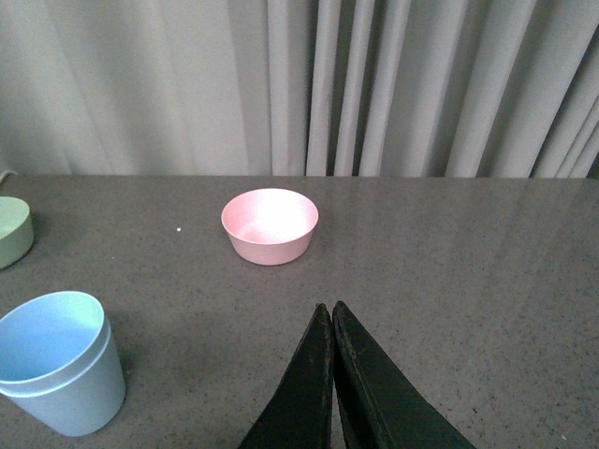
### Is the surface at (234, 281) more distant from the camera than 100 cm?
No

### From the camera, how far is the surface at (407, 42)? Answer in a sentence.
From the viewpoint of this photo, the surface at (407, 42) is 51.7 cm away.

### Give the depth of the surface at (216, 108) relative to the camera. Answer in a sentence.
The surface at (216, 108) appears at a camera distance of 56.6 cm.

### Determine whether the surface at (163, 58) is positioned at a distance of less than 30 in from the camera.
Yes

